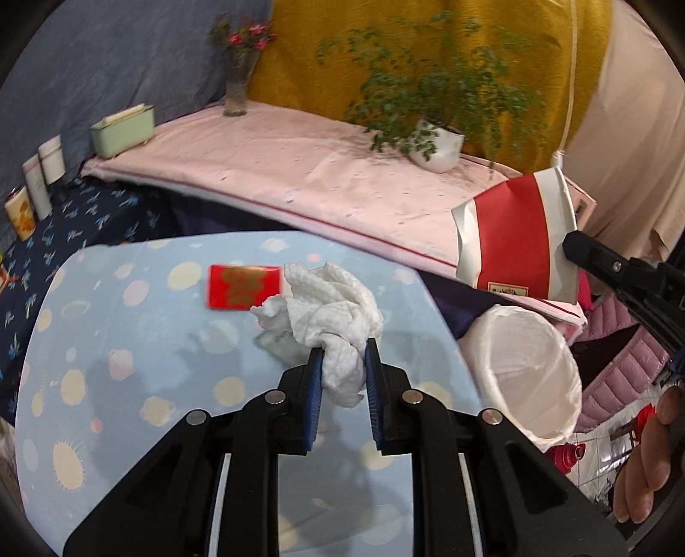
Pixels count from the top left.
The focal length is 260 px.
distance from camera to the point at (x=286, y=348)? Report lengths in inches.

11.1 in

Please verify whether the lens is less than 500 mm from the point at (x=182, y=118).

no

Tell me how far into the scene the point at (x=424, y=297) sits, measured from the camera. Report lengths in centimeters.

38.4 cm

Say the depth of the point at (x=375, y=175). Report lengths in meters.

0.575 m

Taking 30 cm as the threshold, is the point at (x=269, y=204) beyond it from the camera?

yes

